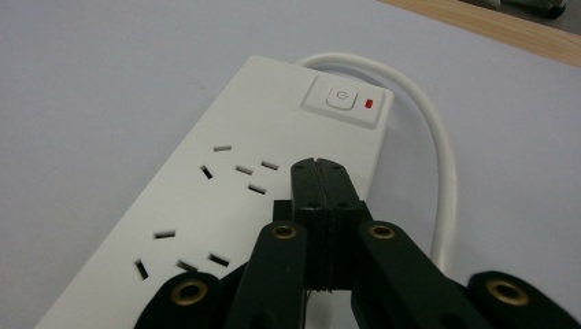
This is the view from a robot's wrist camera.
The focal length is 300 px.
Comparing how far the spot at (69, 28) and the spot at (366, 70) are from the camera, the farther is the spot at (69, 28).
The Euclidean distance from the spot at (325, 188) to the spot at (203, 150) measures seven centimetres.
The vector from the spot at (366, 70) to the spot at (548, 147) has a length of eleven centimetres.
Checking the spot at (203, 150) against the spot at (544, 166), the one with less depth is the spot at (203, 150).
